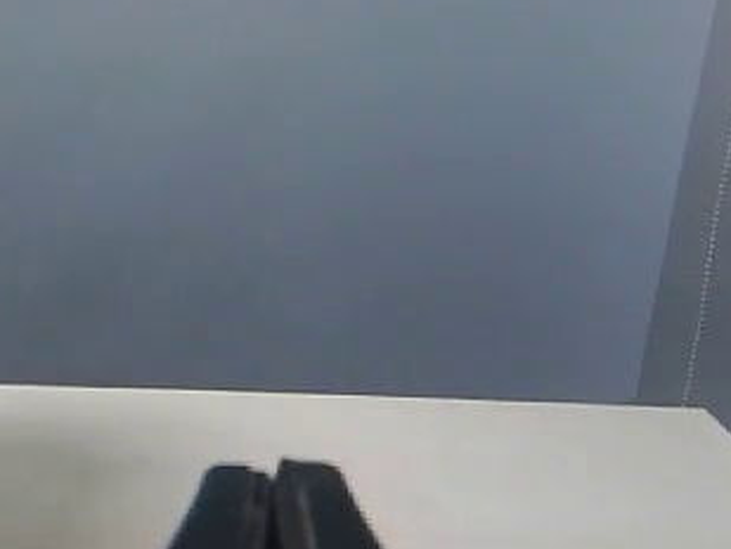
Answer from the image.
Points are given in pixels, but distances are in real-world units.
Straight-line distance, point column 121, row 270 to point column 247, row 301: 10 centimetres.
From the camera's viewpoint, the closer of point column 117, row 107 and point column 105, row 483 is point column 105, row 483.
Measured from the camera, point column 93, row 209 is 91 centimetres away.
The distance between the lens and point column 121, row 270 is 93 centimetres.
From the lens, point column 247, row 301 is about 95 centimetres away.
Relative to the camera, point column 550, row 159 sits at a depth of 93 centimetres.
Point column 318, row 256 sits 94 centimetres from the camera.
